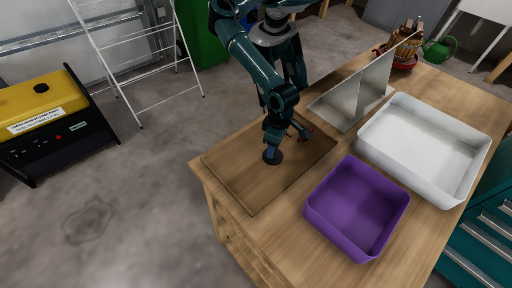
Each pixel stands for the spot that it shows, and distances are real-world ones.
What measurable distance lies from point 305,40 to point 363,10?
1.44 meters

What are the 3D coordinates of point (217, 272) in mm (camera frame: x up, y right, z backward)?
(-710, -213, -1283)

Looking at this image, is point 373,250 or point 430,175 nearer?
point 373,250

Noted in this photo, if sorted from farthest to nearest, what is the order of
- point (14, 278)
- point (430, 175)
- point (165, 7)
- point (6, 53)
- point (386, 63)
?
point (165, 7)
point (6, 53)
point (14, 278)
point (386, 63)
point (430, 175)

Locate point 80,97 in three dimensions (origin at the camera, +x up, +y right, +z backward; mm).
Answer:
(280, -1059, -1401)

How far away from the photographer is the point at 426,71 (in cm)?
118.3

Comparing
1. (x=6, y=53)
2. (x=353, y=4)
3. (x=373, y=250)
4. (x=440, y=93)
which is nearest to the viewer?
(x=373, y=250)

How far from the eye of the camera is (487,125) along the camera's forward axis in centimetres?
96.0

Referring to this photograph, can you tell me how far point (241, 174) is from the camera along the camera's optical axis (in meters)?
0.74

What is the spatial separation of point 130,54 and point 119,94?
0.43 m

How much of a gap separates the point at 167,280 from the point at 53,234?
0.75 m

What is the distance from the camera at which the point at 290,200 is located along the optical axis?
0.71 metres

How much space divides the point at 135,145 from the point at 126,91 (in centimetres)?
68.0

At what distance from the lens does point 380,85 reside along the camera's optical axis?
1030 millimetres

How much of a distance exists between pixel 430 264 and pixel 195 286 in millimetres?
1094

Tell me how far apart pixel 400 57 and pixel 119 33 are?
220.4cm

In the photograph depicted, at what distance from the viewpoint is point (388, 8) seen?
3.00 metres

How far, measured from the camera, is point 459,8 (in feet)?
7.94

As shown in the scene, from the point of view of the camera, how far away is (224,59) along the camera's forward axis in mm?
2471

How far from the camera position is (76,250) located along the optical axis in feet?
4.31

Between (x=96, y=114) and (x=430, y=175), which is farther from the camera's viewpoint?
(x=96, y=114)

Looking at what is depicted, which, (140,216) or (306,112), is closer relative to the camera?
(306,112)

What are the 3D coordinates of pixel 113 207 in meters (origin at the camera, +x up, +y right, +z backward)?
(-0.404, -0.906, -1.477)
